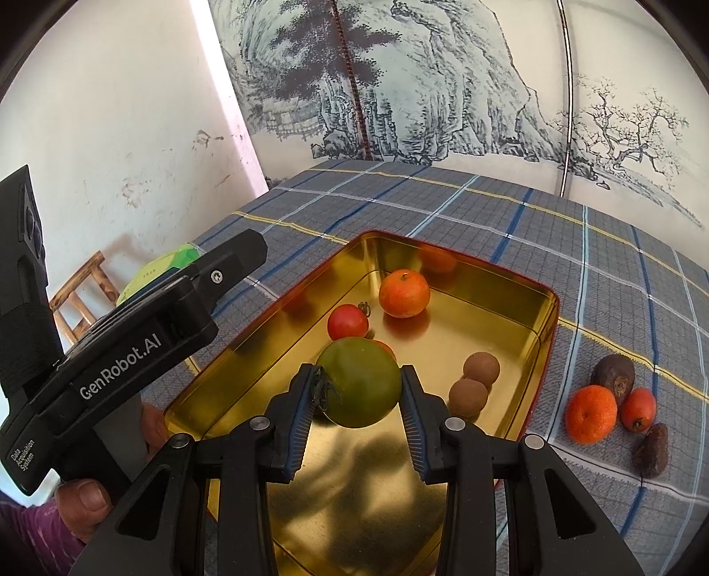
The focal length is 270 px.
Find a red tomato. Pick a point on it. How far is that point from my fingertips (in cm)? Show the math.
Where the fingertips would meet: at (358, 375), depth ≈ 12.9 cm
Red tomato: at (348, 322), depth ≈ 19.9 cm
Ahead = object depth - fingertip depth = 19.9 - 12.9 = 7.0 cm
Right of the fingertips ≈ -0.6 cm
Down from the fingertips ≈ -2.0 cm
Straight-line distance = sqrt(ahead^2 + right^2 + down^2) = sqrt(7.0^2 + (-0.6)^2 + (-2.0)^2) = 7.3 cm
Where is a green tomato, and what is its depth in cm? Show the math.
Location: (360, 382)
Opposite edges: (326, 387), (400, 375)
Apparent size = sqrt((400 - 326)^2 + (387 - 375)^2) = 75 px
Physical size ≈ 3.0 cm
Depth = focal length * physical size / apparent size = 270 * 3.0 / 75 = 10.8 cm
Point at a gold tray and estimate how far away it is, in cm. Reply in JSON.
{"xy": [550, 310], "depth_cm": 15.8}
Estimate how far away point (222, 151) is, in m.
0.841
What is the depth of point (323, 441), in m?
0.163
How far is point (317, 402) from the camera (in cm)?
10.3
